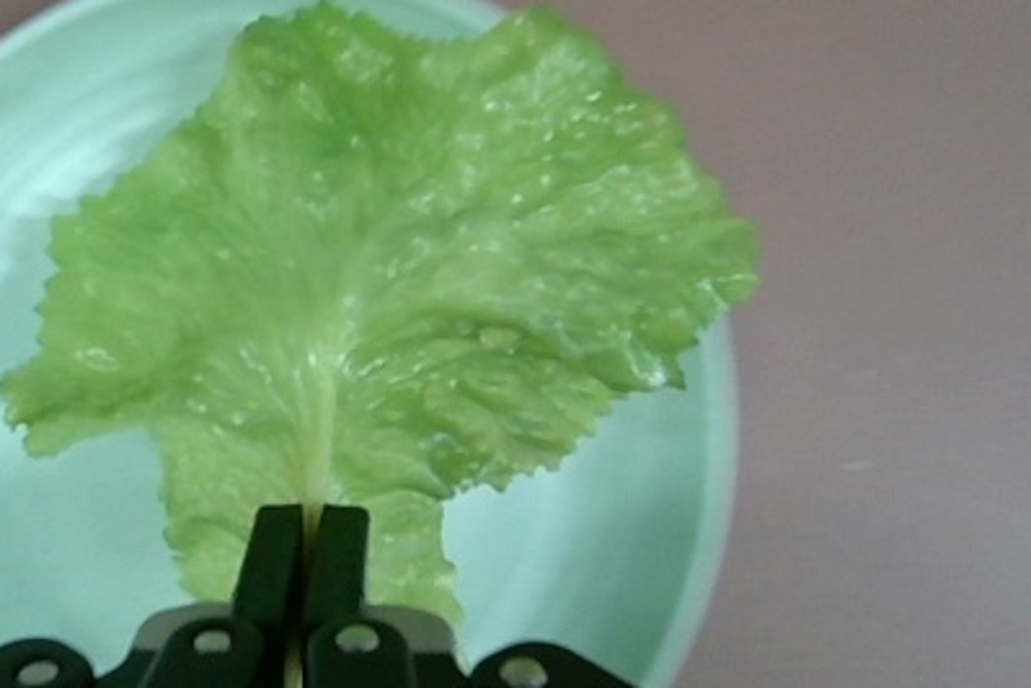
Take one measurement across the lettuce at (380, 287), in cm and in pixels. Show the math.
Physical size ≈ 10.2 cm
Edges: (165, 508), (606, 57)
Apparent size = sqrt((606 - 165)^2 + (508 - 57)^2) = 631 px
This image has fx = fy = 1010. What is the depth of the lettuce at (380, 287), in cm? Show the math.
Distance from the camera = focal length * physical size / apparent size = 1010 * 10.2 / 631 = 16.3 cm
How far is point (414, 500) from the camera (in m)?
0.160
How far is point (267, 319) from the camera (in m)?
0.159
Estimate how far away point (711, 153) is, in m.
0.263
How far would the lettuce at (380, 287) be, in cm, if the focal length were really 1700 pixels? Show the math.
Distance from the camera = focal length * physical size / apparent size = 1700 * 10.2 / 631 = 27.5 cm
